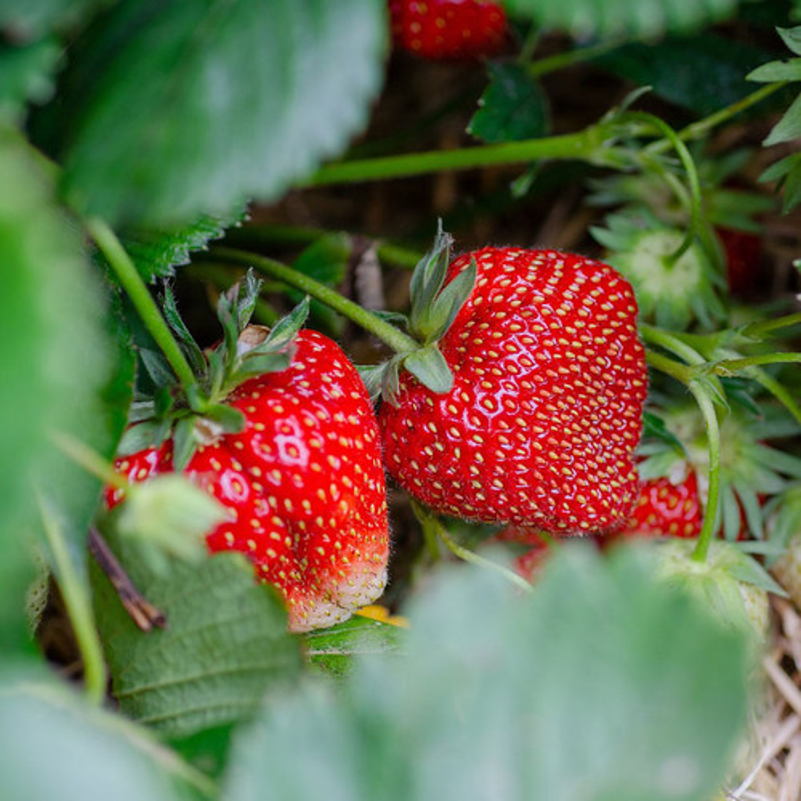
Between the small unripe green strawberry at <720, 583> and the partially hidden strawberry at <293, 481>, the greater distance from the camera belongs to the small unripe green strawberry.
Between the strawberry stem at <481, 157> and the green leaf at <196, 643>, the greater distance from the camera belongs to the strawberry stem.
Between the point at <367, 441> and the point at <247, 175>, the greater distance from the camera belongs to the point at <367, 441>.
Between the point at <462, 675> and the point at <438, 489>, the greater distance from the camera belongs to the point at <438, 489>.
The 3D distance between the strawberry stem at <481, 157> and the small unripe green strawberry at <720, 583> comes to 7.8 cm.
